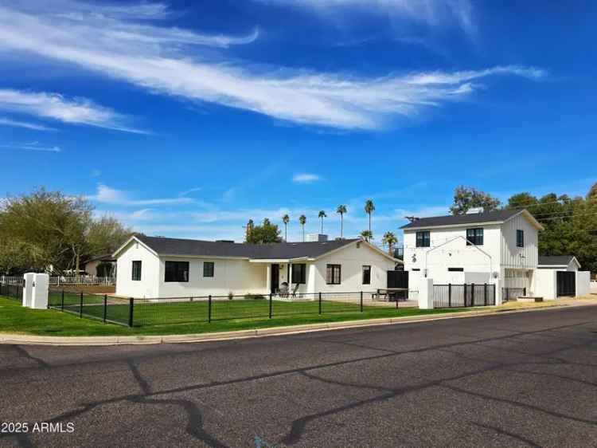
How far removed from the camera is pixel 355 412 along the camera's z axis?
6.52 meters

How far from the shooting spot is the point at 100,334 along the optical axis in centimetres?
1362

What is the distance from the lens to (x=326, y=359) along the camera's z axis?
10.4 meters

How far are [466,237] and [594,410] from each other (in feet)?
110

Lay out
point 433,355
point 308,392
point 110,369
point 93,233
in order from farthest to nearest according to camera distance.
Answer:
point 93,233 > point 433,355 > point 110,369 > point 308,392

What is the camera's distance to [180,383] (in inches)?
318

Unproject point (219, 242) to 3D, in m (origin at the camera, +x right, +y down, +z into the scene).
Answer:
(-5.89, 1.39, 37.56)

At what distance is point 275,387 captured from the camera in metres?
7.84

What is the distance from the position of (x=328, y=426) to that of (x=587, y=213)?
6950 centimetres

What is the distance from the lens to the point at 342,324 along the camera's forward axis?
57.1 ft

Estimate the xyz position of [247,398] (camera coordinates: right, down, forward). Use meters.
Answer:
(-0.73, 2.47, 7.19)

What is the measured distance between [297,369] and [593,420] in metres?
4.76

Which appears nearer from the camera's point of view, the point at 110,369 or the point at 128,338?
the point at 110,369

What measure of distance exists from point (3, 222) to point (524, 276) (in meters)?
46.0

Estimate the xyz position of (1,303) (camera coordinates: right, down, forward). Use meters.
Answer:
(-14.00, 3.74, 23.86)

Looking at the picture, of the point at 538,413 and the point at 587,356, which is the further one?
the point at 587,356

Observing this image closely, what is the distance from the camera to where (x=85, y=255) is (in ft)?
171

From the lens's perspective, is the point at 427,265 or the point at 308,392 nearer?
the point at 308,392

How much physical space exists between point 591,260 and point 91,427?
6656 centimetres

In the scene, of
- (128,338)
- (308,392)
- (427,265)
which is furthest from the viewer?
(427,265)

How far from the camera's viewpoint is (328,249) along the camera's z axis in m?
33.8

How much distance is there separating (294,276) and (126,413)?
28.0 meters

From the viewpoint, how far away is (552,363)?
1021 centimetres
